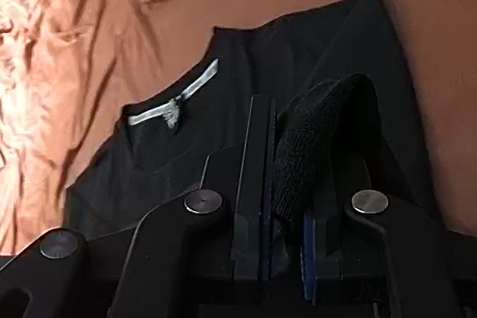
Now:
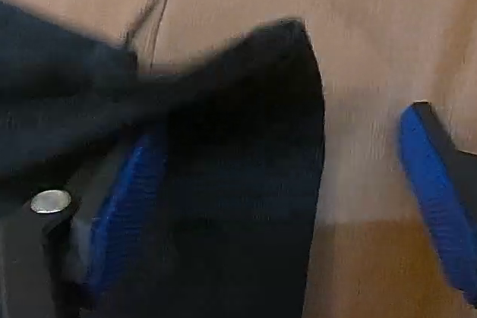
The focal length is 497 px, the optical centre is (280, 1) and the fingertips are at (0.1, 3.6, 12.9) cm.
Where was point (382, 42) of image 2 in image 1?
out of view
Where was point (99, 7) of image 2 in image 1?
out of view
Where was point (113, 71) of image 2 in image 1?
[376, 1]
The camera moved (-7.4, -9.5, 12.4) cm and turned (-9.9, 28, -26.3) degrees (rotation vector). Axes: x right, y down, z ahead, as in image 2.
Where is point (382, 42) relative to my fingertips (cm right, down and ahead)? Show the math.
Same point in image 1: out of view, so can't triangulate
Depth ~ 16.0 cm
Right of the camera = (x - centre x) * depth / focal length = (382 - 280) * 16.0 / 497 = 3.3 cm
Down from the camera = (y - centre y) * depth / focal length = (42 - 1) * 16.0 / 497 = 1.3 cm
Offset = (right, down, depth) - fingertips = (3.3, 1.3, 16.0) - (0.1, 3.6, 12.9) = (3.2, -2.3, 3.1) cm
Between the fingers? no
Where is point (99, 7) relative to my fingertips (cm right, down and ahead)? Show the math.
Same point in image 1: out of view, so can't triangulate
Depth ~ 18.6 cm
Right of the camera ~ -7.1 cm
Down from the camera ~ 0.3 cm
Offset = (right, down, depth) - fingertips = (-7.1, 0.3, 18.6) - (0.1, 3.6, 12.9) = (-7.2, -3.3, 5.7) cm
Between the fingers? no
